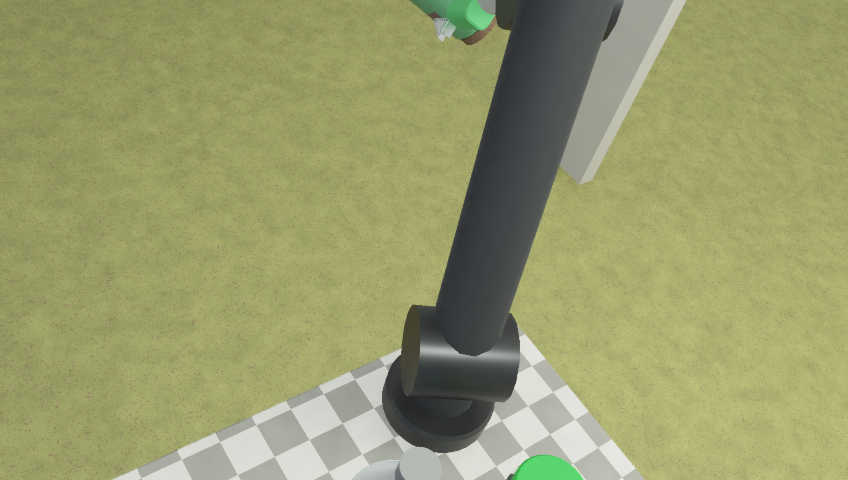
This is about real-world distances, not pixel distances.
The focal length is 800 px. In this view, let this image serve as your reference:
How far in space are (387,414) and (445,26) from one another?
487mm

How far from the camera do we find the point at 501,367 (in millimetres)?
827

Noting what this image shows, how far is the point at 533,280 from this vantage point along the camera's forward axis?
235.7 centimetres

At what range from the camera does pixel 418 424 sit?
0.882 metres

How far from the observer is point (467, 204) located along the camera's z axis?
2.454ft

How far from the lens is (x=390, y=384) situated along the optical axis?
0.908 metres

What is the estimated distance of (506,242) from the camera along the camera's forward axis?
2.427 ft

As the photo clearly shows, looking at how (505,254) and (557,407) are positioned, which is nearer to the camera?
(505,254)

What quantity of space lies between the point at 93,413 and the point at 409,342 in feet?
3.953

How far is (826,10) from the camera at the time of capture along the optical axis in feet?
13.324

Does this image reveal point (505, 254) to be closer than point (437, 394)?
Yes

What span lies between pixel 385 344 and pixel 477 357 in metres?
1.284

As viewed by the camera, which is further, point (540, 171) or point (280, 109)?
point (280, 109)

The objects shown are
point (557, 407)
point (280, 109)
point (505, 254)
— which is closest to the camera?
point (505, 254)

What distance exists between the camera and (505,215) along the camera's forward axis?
72.3cm

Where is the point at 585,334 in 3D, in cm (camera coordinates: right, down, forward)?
(45.8, 26.8, 226.3)

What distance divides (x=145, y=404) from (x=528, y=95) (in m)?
1.460

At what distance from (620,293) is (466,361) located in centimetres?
167.6

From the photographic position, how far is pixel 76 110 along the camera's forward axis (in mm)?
2400

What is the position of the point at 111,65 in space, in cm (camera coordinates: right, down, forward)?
(-100.6, -56.2, 256.9)

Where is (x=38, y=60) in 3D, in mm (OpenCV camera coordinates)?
(-1212, -564, 2507)

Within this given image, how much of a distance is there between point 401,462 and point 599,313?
1.862 m

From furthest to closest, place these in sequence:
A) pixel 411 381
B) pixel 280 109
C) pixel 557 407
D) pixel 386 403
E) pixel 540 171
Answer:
1. pixel 280 109
2. pixel 557 407
3. pixel 386 403
4. pixel 411 381
5. pixel 540 171
